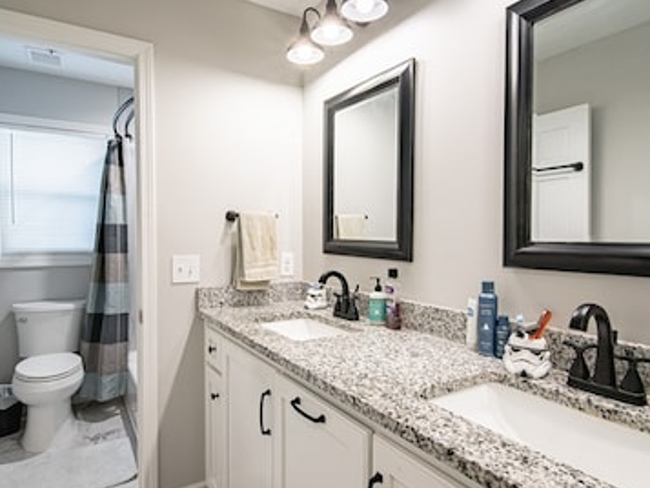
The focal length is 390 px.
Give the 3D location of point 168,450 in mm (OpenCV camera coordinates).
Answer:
(-738, 965, 1817)

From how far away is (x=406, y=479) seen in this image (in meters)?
0.76

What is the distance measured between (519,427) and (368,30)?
1.61 metres

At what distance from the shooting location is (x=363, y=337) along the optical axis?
4.61 feet

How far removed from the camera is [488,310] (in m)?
1.18

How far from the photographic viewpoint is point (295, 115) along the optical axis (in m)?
2.16

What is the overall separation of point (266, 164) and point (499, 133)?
121 cm

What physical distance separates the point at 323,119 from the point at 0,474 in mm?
2484

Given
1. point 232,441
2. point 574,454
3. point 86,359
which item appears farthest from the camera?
point 86,359

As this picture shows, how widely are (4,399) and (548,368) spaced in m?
3.03

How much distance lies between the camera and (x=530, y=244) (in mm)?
1136

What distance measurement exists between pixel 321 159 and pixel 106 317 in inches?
77.3

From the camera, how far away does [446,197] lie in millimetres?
1389

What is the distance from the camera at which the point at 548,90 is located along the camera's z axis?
1.12m

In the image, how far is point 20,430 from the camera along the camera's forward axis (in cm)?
244

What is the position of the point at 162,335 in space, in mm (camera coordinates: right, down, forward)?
(-758, 427, 1803)

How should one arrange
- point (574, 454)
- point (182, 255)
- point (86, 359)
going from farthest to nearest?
point (86, 359)
point (182, 255)
point (574, 454)

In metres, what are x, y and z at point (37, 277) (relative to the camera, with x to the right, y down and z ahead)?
(-2.16, 0.25, 2.88)

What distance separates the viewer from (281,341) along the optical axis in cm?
132

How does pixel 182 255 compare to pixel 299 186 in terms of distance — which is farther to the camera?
pixel 299 186

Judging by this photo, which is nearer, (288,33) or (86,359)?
(288,33)

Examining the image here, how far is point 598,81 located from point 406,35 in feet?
2.48

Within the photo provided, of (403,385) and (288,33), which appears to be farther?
(288,33)
